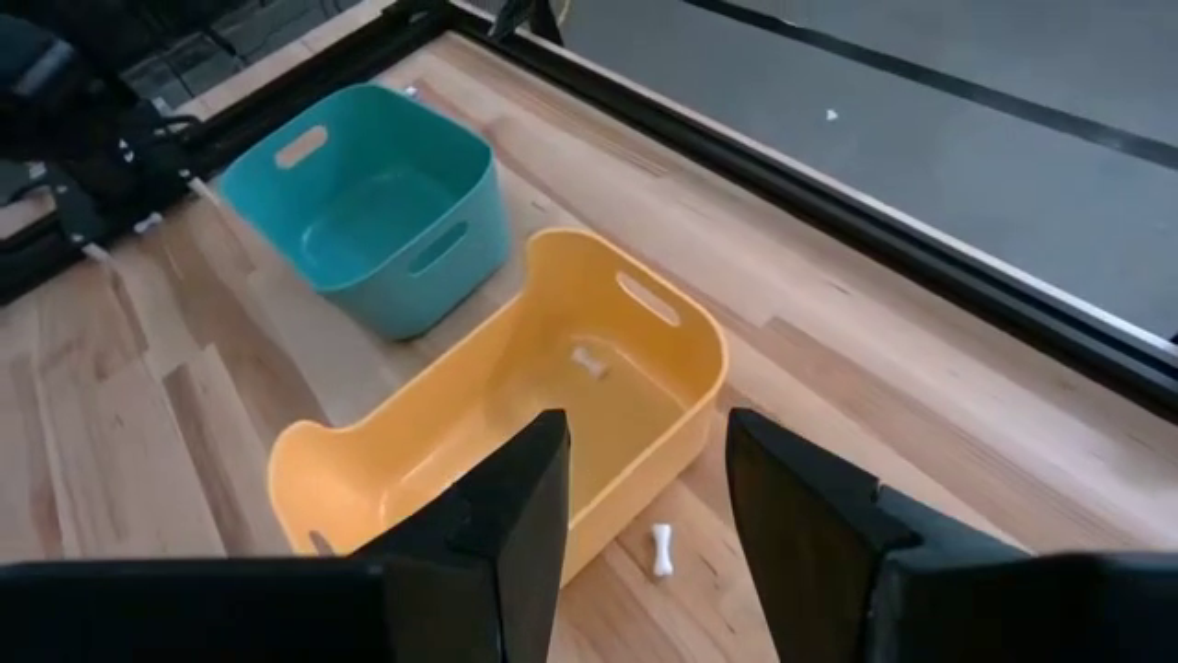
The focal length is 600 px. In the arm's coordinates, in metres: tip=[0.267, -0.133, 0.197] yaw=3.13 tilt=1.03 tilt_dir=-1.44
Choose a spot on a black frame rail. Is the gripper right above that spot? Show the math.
Black frame rail: pixel (1131, 365)
Spot straight below the gripper: (728, 640)
Offset right in the image ≈ 0.209 m
Offset up in the image ≈ 0.110 m
Image right, in the arm's axes = (cos(yaw), sin(yaw)) = (cos(3.13), sin(3.13)) = (-1.000, 0.012)
Image up, in the arm's axes = (-sin(yaw), cos(yaw)) = (-0.012, -1.000)
Move = offset right * image right + offset up * image up = 0.209 * (-1.000, 0.012) + 0.110 * (-0.012, -1.000) = (-0.210, -0.107) m
New position = tip + move = (0.267, -0.133) + (-0.210, -0.107) = (0.057, -0.240) m
Distance to move = sqrt((-0.210)^2 + (-0.107)^2) = 0.236 m
Lined up (within 0.02 m)? 0.236 >= 0.02, so no
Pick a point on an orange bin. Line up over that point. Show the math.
Orange bin: pixel (599, 348)
Spot straight below the gripper: (728, 640)
Offset right in the image ≈ -0.058 m
Offset up in the image ≈ 0.163 m
Image right, in the arm's axes = (cos(yaw), sin(yaw)) = (cos(3.13), sin(3.13)) = (-1.000, 0.012)
Image up, in the arm's axes = (-sin(yaw), cos(yaw)) = (-0.012, -1.000)
Move = offset right * image right + offset up * image up = -0.058 * (-1.000, 0.012) + 0.163 * (-0.012, -1.000) = (0.056, -0.164) m
New position = tip + move = (0.267, -0.133) + (0.056, -0.164) = (0.323, -0.297) m
Distance to move = sqrt(0.056^2 + (-0.164)^2) = 0.173 m
Already lined up (within 0.02 m)? 0.173 >= 0.02, so no
